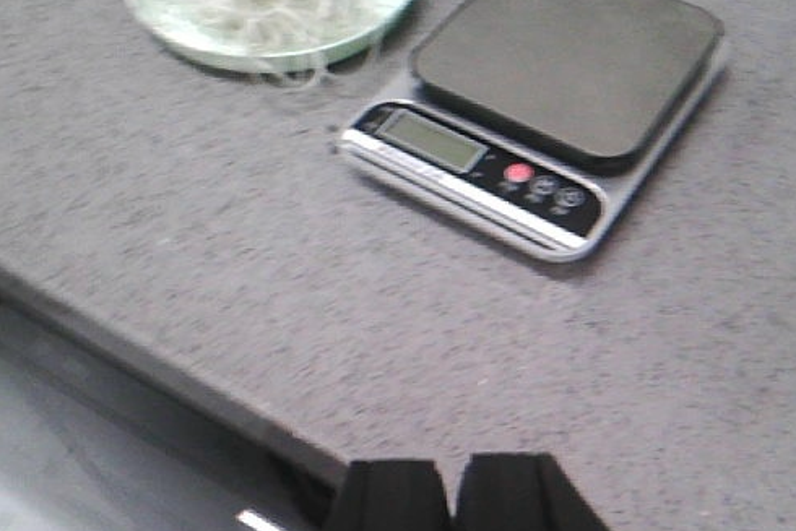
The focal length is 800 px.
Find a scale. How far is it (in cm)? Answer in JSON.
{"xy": [527, 119], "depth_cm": 40.8}
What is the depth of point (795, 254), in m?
0.406
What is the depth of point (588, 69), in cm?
43.0
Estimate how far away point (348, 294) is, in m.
0.385
